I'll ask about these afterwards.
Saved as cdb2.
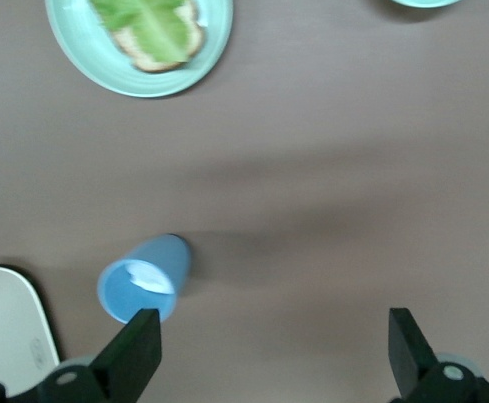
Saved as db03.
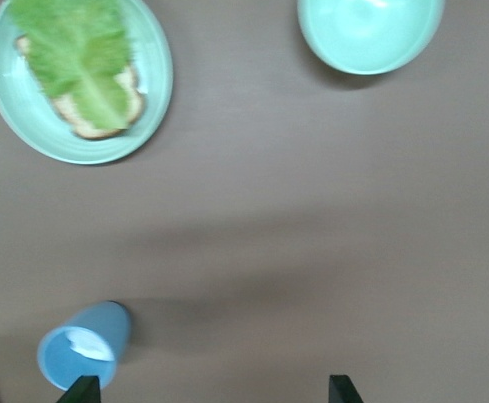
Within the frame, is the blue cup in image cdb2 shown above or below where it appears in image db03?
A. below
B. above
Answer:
B
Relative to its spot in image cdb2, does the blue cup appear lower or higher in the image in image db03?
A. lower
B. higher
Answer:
A
